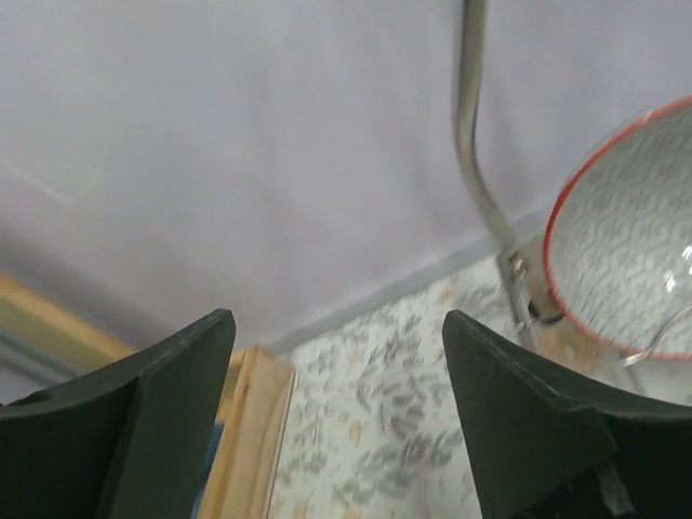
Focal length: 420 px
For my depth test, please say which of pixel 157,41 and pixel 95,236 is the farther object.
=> pixel 95,236
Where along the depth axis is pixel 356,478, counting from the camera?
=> 0.29 m
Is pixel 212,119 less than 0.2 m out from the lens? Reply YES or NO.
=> NO
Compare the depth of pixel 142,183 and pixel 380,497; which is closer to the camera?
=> pixel 380,497
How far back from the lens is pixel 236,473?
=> 0.31 m
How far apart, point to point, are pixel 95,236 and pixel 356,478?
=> 0.31 m
